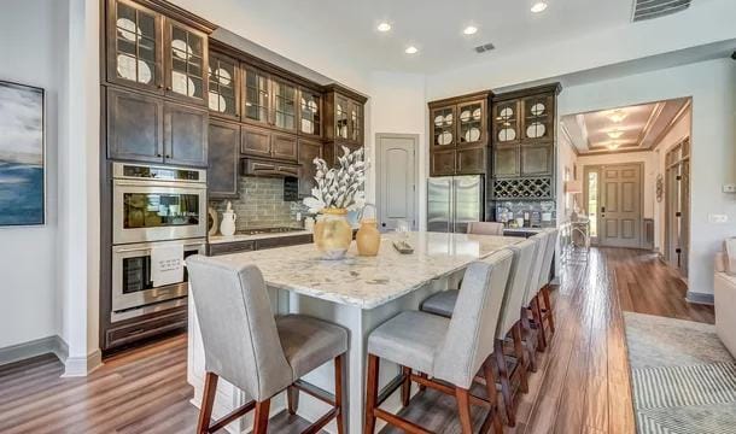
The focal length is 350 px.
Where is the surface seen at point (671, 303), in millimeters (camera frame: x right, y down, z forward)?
(3752, 1067, 4316)

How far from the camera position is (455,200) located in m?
5.63

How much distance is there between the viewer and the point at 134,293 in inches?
112

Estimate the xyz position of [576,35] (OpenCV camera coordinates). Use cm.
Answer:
(266, -232, 446)

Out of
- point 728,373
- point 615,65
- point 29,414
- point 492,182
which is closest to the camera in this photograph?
point 29,414

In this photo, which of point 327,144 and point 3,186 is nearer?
point 3,186

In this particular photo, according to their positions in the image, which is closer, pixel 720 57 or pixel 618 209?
pixel 720 57

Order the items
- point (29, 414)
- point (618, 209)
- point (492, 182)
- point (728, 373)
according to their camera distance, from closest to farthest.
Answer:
1. point (29, 414)
2. point (728, 373)
3. point (492, 182)
4. point (618, 209)

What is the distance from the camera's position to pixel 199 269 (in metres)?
1.40

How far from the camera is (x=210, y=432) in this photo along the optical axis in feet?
5.23

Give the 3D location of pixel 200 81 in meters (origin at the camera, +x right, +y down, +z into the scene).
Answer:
(-1.60, -1.30, 3.35)

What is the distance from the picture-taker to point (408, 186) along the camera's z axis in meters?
5.89

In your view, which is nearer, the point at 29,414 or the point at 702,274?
the point at 29,414

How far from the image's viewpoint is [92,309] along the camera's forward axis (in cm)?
261

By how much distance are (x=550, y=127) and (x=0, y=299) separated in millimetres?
6214

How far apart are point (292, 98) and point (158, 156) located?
2142mm

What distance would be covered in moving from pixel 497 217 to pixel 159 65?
5.06m

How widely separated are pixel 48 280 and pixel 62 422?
142 centimetres

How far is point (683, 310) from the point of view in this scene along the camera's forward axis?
4.03m

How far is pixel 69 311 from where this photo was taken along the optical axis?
2.61m

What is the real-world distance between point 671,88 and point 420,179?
3.50 metres

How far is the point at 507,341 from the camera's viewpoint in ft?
10.3

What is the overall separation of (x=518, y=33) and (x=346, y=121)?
8.32 feet
